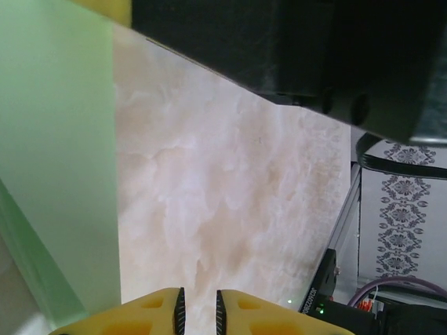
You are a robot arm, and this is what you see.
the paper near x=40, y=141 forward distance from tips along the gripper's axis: 1.6 cm.
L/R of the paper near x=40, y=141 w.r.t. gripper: Left.
